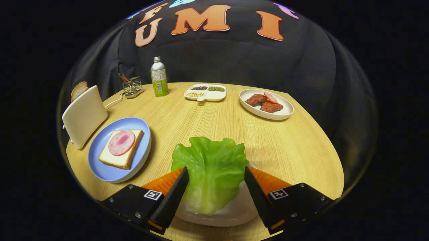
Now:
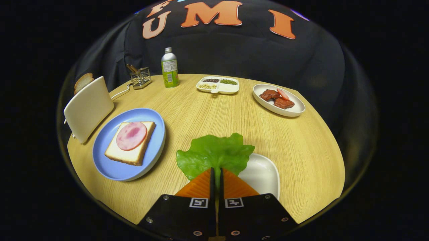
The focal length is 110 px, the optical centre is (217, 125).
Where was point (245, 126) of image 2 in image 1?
[229, 132]
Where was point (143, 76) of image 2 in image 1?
[135, 85]
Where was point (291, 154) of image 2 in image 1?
[278, 157]
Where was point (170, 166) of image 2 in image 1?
[155, 170]
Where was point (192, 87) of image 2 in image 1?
[181, 96]
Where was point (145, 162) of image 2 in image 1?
[133, 166]
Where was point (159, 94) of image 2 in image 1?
[149, 103]
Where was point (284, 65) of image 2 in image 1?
[272, 68]
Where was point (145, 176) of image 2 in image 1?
[133, 179]
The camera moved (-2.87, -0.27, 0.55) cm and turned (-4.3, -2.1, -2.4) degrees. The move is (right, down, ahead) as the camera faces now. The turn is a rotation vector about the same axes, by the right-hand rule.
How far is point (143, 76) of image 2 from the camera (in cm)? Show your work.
Match in image 1: (135, 85)
Lens distortion: too large to triangulate
Estimated depth ≈ 41.1 cm
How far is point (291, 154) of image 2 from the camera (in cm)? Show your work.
Match in image 1: (278, 157)
Lens distortion: too large to triangulate
Estimated depth ≈ 18.9 cm
